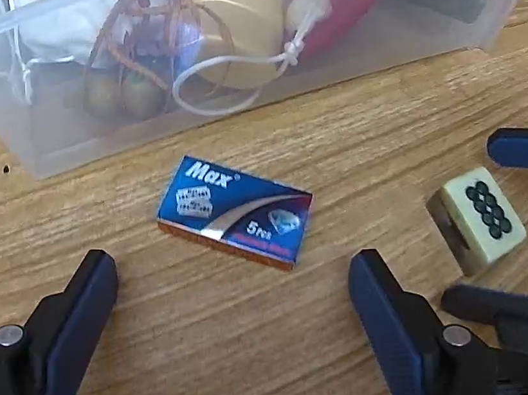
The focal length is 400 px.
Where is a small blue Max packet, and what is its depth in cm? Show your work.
Position in the image: (229, 210)
Edges: (166, 190), (304, 233)
Size in pixels = √((304 - 166)² + (233 - 190)²) = 145 px
Real size ≈ 4.7 cm
Depth = focal length · real size / size in pixels = 400 · 4.7 / 145 = 13.0 cm
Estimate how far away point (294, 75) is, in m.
0.15
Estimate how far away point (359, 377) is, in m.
0.10
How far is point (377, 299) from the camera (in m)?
0.09
